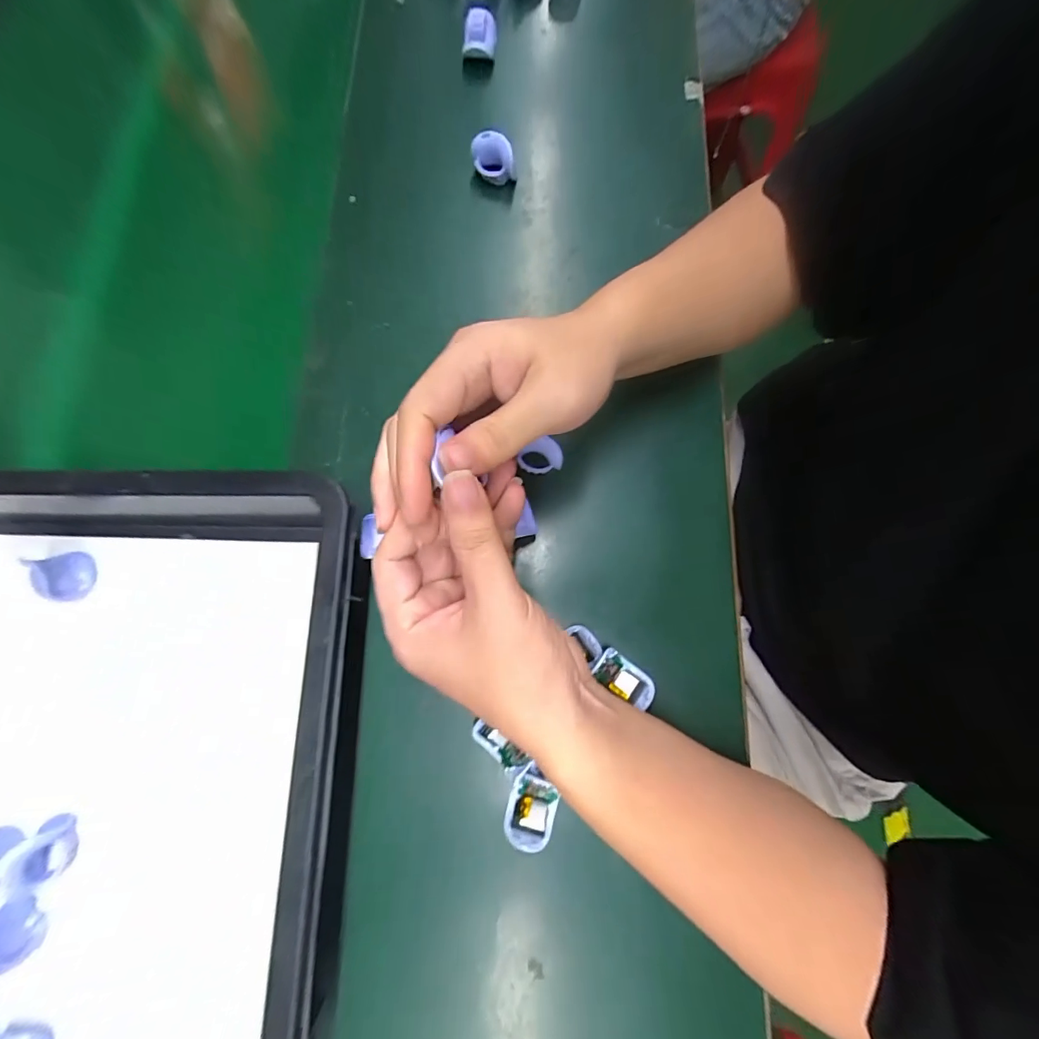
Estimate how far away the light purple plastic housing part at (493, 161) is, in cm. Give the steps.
Opposite edges: (493, 130), (493, 185)
True span ~ 4.7 cm
Span in the image = 185 - 130 = 55 px
Focal length ~ 460 px
Depth = focal length * true span / span in the image = 460 * 4.7 / 55 = 39.3 cm
